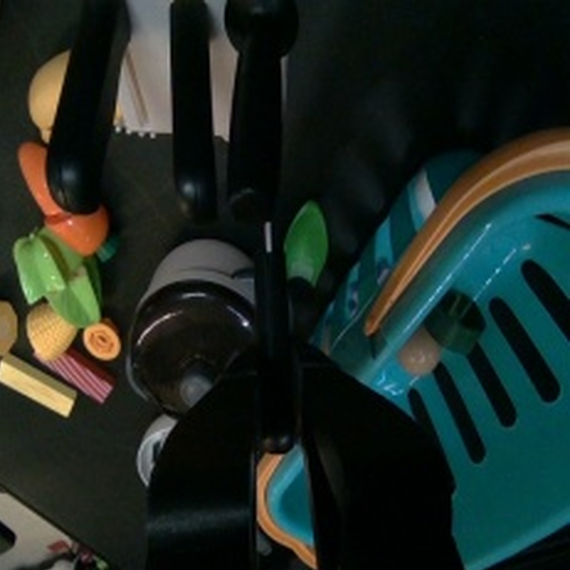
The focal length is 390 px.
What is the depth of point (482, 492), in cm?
30.0
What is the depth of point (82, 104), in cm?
11.3
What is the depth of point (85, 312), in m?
0.322
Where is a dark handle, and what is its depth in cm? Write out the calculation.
Position in the image: (85, 122)
Opposite edges: (60, 100), (113, 109)
Apparent size = √((113 - 60)² + (109 - 100)²) = 54 px
Physical size ≈ 1.5 cm
Depth = focal length × physical size / apparent size = 390 × 1.5 / 54 = 10.8 cm
